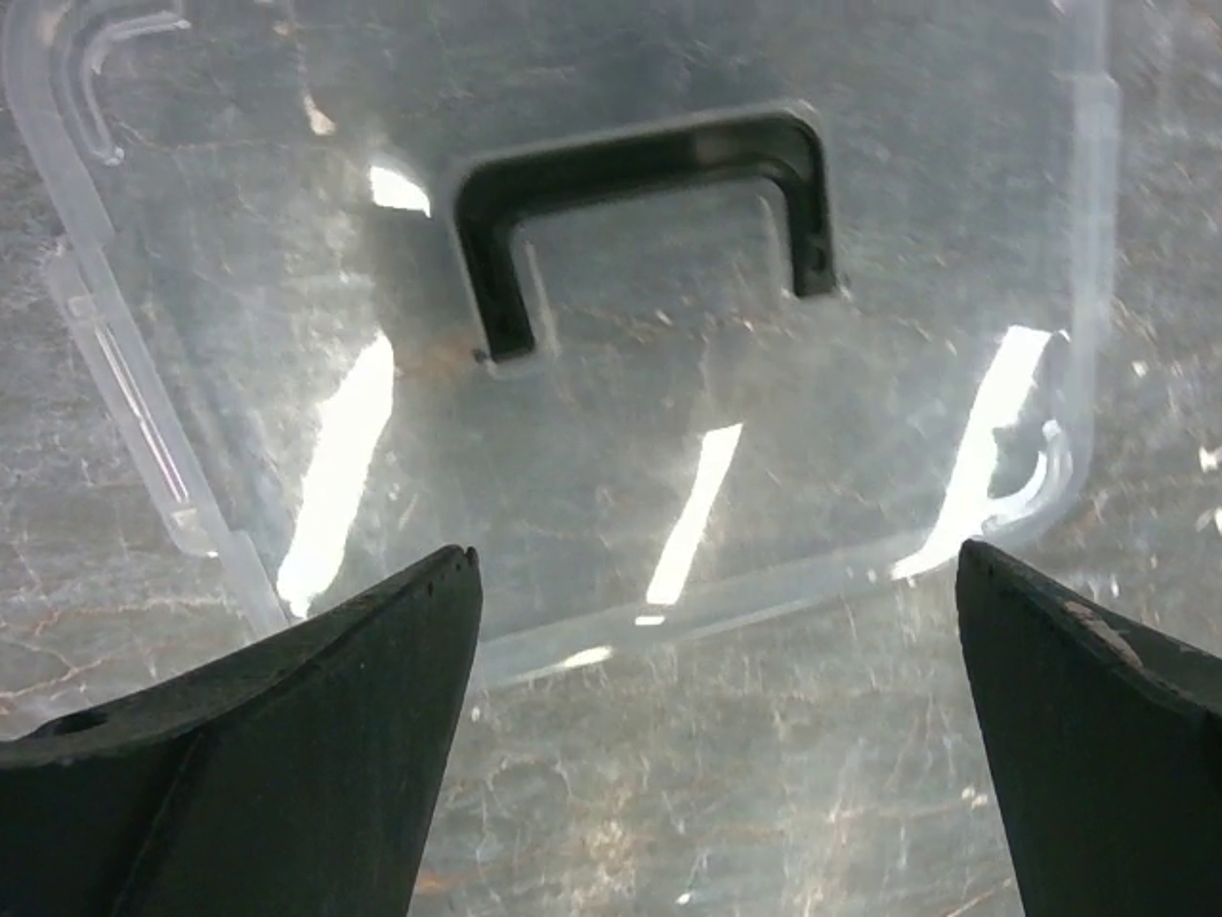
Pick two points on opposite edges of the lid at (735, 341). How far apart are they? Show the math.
Actual size ≈ 25.4 cm
Edge pixels: (77, 341), (1096, 341)
Size in pixels = 1096 − 77 = 1019 px
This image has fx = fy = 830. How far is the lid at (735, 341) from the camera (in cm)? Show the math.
Depth = focal length × actual size / size in pixels = 830 × 25.4 / 1019 = 20.7 cm
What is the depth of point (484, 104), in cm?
17.8
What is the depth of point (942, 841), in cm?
30.1
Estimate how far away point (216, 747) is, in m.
0.072
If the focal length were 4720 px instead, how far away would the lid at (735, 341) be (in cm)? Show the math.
Depth = focal length × actual size / size in pixels = 4720 × 25.4 / 1019 = 117.7 cm
